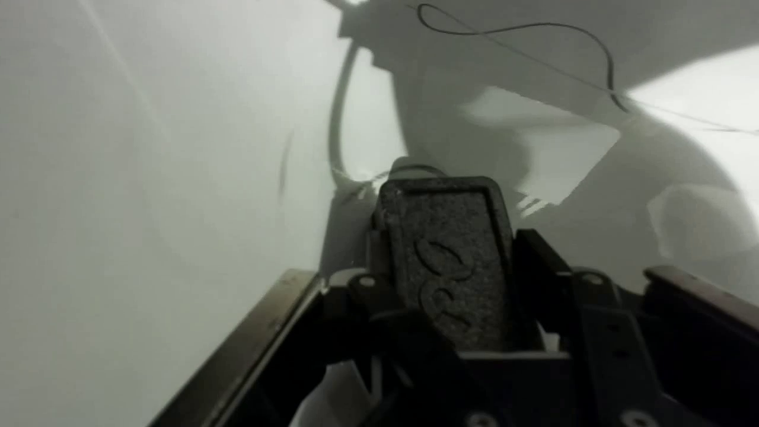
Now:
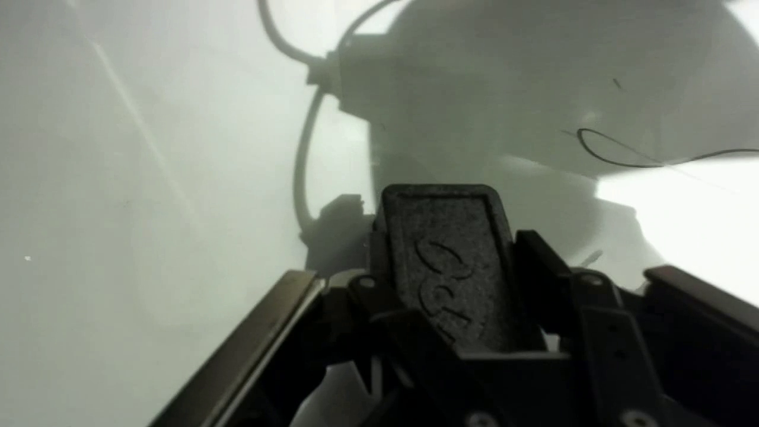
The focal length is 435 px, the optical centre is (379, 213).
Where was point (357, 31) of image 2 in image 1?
out of view
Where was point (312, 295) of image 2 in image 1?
on the gripper
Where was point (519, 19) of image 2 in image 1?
out of view
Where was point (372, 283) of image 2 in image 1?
on the gripper
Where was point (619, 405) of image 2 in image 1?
on the gripper
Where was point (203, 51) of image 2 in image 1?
out of view
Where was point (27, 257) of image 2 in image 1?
out of view
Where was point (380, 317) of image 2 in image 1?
on the gripper
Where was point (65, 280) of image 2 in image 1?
out of view
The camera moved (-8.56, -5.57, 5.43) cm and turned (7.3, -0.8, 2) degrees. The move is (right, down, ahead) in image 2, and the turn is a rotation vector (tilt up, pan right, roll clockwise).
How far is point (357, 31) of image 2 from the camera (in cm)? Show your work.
In image 1: out of view, so can't triangulate
Depth: about 26.8 cm
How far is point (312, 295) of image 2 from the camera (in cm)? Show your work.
In image 1: it moves with the camera, so can't triangulate
Depth: about 11.4 cm
